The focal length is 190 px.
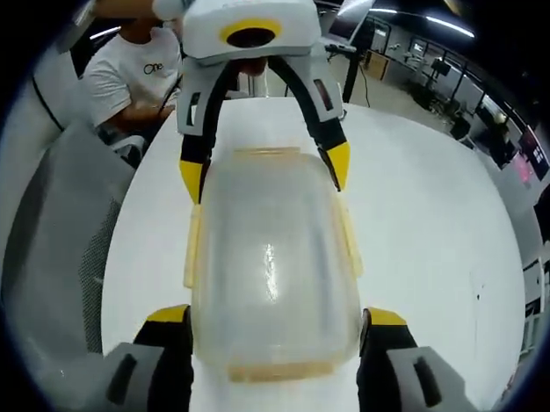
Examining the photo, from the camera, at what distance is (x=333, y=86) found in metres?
0.113

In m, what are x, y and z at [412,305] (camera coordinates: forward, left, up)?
(0.154, -0.169, -0.117)

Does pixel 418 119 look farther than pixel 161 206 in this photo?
Yes

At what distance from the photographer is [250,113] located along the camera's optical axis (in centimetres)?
34.6

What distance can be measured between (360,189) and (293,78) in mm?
184

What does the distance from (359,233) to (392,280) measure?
73mm

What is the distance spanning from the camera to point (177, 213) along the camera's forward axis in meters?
0.216

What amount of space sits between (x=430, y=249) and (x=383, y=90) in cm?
359.1

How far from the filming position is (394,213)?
8.83 inches

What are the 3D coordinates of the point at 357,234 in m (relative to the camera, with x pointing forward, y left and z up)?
(0.207, -0.099, -0.033)

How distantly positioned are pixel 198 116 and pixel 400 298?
0.273 m

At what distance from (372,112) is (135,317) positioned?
618 mm

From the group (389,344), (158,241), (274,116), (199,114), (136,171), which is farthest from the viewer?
(274,116)

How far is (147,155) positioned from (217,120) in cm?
24.5

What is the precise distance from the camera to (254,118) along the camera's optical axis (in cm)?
33.6

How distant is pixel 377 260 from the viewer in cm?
18.8

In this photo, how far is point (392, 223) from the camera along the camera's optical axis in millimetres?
215

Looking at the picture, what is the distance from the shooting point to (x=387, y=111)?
1921 millimetres

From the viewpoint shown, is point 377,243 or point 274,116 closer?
point 377,243

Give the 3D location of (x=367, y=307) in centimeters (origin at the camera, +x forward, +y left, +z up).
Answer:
(15.9, -10.0, -10.7)

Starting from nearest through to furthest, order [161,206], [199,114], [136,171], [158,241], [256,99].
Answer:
[199,114]
[158,241]
[161,206]
[136,171]
[256,99]

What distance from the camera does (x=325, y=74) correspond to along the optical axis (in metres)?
0.108

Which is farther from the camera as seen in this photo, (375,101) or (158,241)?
(375,101)
